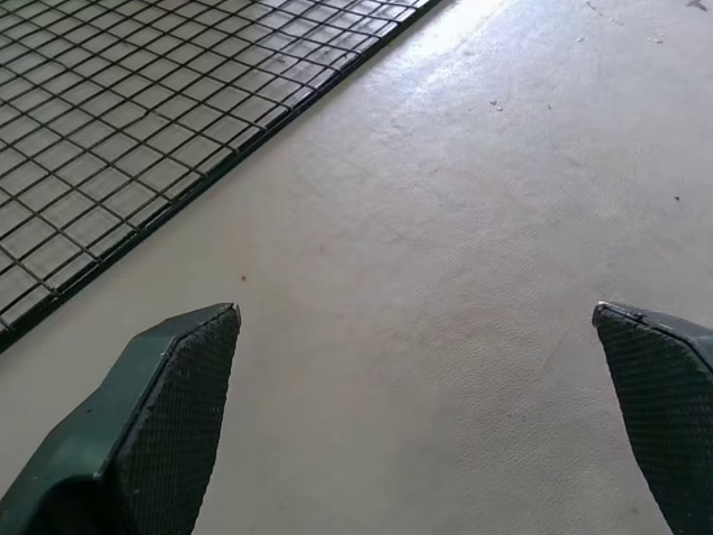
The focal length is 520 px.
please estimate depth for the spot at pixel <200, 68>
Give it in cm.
Its depth is about 21.6 centimeters.
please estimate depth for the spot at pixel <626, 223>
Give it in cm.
Its depth is about 16.0 centimeters.
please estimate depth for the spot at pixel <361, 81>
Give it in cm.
Its depth is about 21.2 centimeters.
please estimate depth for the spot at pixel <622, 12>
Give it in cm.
Its depth is about 24.1 centimeters.
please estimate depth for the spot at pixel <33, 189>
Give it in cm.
Its depth is about 17.6 centimeters.
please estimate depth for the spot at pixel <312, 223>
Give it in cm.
Its depth is about 16.6 centimeters.
